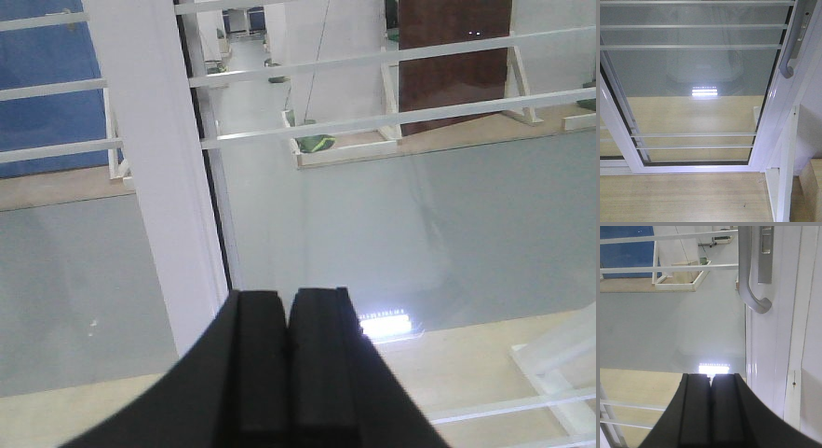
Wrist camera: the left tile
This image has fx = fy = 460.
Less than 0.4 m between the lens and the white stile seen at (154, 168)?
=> no
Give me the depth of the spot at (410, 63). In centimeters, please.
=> The depth is 48.4 cm.
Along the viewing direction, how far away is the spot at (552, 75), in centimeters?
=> Depth: 50.2 cm.
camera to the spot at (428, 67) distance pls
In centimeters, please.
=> I'd say 48.7 cm.
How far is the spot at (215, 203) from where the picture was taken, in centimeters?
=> Roughly 53.2 cm.
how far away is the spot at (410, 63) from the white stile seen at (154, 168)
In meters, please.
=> roughly 0.293 m
